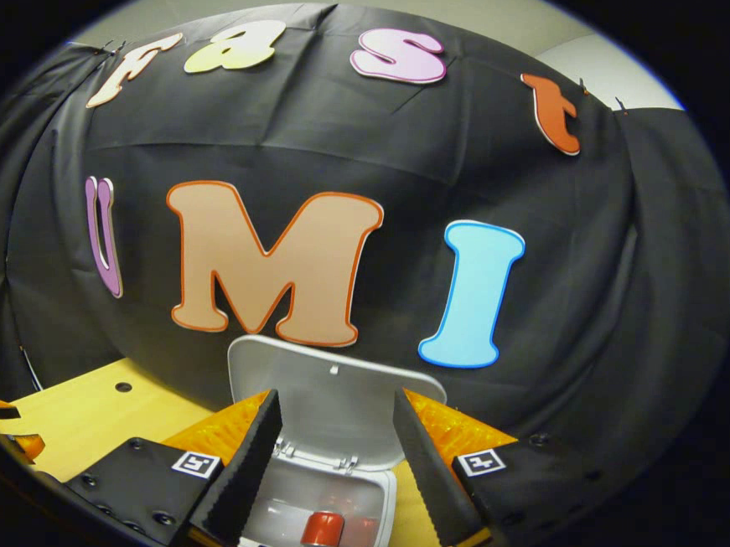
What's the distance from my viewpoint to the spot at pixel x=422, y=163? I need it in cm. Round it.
40
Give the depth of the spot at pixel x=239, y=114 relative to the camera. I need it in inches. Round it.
14
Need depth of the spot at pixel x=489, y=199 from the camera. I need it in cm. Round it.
42
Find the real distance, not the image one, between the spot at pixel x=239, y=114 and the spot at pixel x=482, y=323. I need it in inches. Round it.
24
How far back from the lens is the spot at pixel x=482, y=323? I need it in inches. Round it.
17
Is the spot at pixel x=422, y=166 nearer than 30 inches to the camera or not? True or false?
True.
